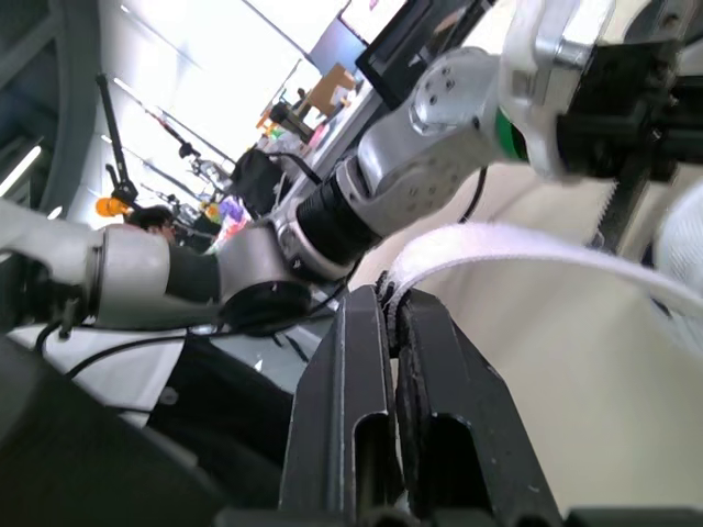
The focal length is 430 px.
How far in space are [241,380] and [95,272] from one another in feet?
2.014

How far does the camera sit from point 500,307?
26.4 cm

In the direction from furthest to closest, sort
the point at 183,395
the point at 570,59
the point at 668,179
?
the point at 183,395
the point at 668,179
the point at 570,59

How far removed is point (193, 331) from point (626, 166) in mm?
277

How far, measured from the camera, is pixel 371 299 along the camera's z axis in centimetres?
8.5

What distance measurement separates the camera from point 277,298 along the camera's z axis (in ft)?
0.974

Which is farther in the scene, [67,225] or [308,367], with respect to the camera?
[67,225]

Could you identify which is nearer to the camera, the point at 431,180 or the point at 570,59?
the point at 570,59

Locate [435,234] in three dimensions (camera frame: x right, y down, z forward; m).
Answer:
(0.019, -0.008, 0.098)

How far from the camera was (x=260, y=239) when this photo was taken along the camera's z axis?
30.5 cm

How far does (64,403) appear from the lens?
19.3 cm

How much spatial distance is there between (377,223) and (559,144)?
118 millimetres

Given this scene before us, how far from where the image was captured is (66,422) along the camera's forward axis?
0.187 meters

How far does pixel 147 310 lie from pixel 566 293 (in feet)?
0.821

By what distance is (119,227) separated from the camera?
28.4cm

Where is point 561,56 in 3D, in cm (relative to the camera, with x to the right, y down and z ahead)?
(6.6, -6.6, 13.3)

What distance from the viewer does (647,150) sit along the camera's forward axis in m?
0.170

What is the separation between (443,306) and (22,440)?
181mm

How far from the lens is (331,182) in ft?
0.926

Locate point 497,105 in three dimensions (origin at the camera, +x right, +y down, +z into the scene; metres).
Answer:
(0.071, -0.079, 0.208)

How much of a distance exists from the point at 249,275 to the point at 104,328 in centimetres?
9.7

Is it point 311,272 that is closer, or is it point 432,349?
point 432,349

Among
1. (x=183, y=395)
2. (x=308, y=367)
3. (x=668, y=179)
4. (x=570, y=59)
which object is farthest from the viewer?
(x=183, y=395)
